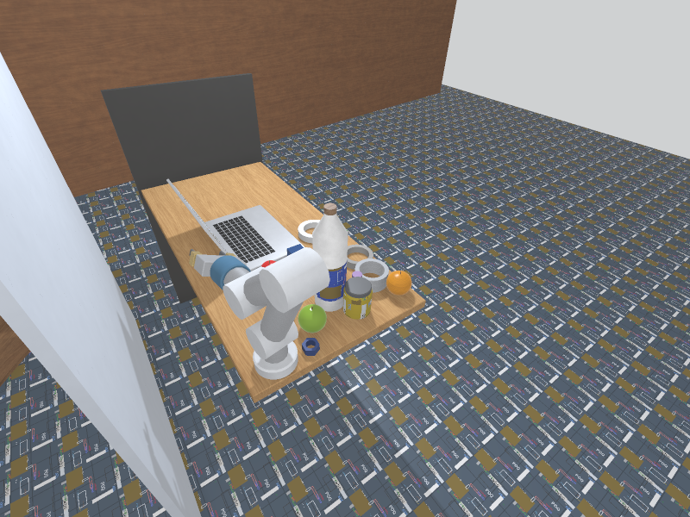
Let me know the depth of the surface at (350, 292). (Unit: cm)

92.5 cm

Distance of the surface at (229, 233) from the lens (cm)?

125.1 cm

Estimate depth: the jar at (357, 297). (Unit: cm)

92.6 cm

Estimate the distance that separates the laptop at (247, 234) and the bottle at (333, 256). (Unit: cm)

48.9 cm

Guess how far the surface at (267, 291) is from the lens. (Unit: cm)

59.3 cm

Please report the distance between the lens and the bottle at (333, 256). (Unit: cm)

87.8 cm

